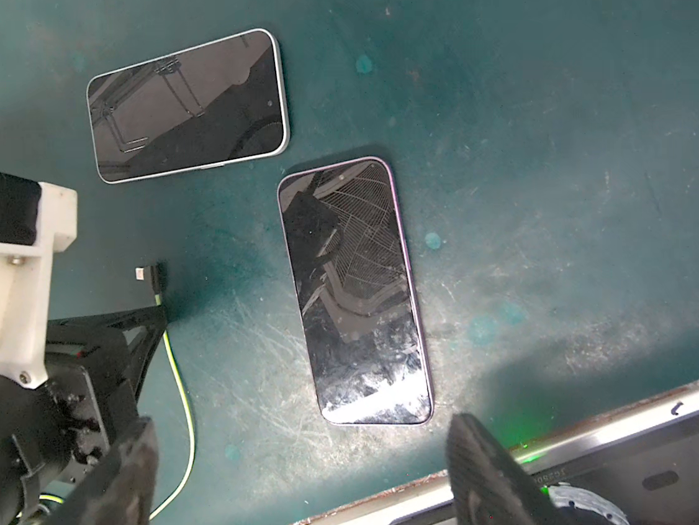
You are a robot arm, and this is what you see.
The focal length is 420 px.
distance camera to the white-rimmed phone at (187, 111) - 28 cm.
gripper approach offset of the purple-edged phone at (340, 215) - 16 cm.
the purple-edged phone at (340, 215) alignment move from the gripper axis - Right by 3 cm, down by 3 cm.
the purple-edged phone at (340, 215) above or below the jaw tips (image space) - Above.
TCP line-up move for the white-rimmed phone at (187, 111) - Left by 7 cm, up by 2 cm.
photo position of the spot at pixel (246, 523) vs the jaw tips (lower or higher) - Lower.
